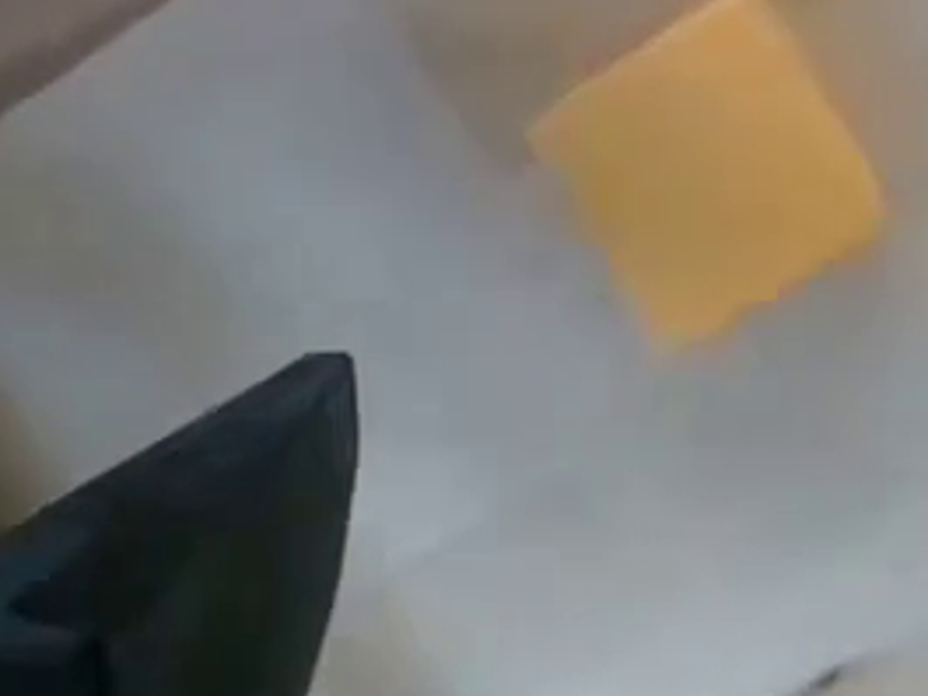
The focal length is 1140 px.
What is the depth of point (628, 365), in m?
0.17
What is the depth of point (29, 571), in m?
0.06
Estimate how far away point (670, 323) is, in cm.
13.1
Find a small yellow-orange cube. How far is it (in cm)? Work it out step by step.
Position in the image: (709, 204)
Edges: (637, 49), (783, 292)
Size in the image = sqrt((783 - 637)**2 + (292 - 49)**2) = 283 px
Actual size ~ 3.2 cm
Depth = focal length * actual size / size in the image = 1140 * 3.2 / 283 = 12.9 cm
